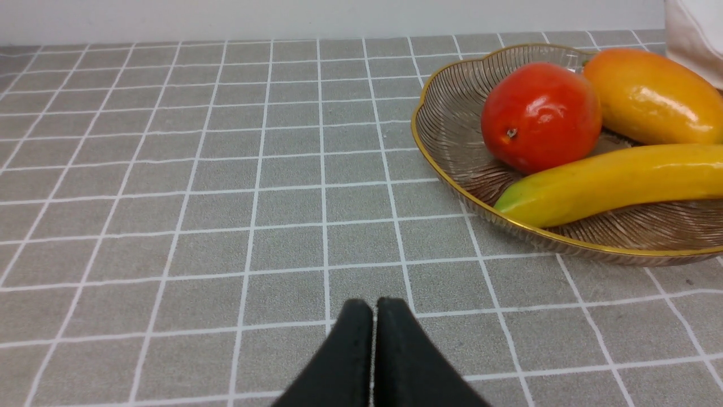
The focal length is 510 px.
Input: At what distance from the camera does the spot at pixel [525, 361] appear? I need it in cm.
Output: 26.0cm.
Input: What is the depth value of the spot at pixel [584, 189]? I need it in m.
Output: 0.296m.
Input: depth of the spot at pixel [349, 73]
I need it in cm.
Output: 49.2cm.
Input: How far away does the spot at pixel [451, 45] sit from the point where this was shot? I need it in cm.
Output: 53.9cm.
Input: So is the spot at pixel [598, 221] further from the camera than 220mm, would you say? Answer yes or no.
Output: Yes.
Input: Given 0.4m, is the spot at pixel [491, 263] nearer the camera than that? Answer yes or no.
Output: Yes.
